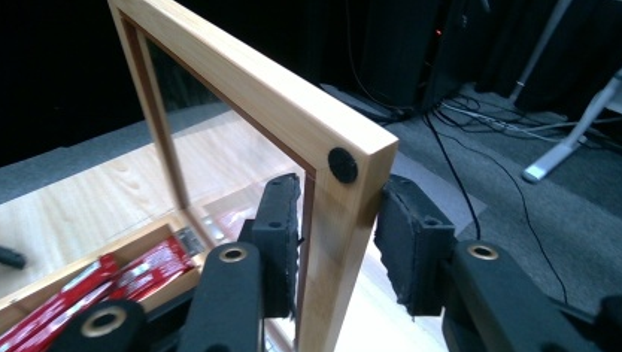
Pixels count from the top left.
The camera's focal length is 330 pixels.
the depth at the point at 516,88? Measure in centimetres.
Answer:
185.2
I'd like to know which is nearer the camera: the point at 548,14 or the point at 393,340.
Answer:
point at 393,340
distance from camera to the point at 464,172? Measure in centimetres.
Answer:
145.9
